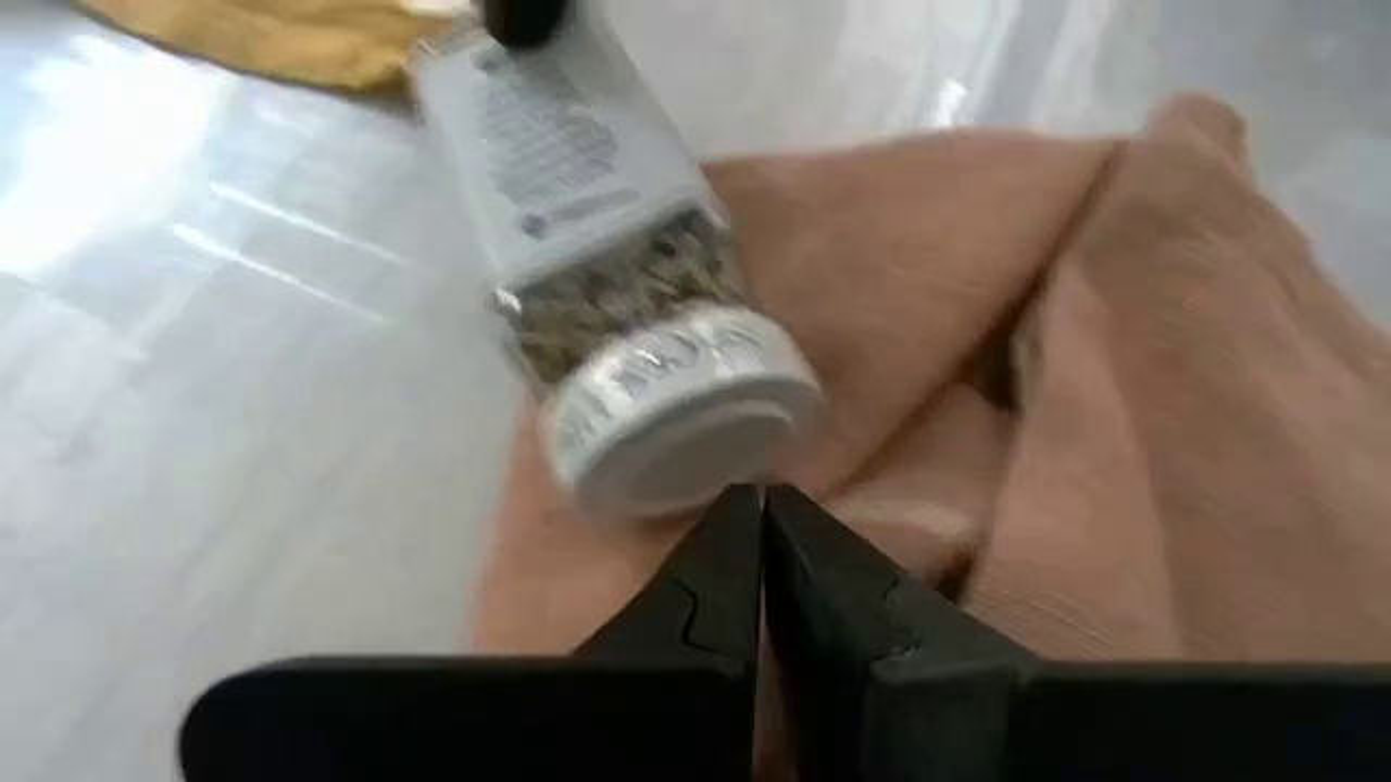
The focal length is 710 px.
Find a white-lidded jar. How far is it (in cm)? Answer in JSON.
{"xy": [668, 372], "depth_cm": 10.0}
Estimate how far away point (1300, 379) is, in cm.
13.7
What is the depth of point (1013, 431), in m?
0.139
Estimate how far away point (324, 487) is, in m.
0.153
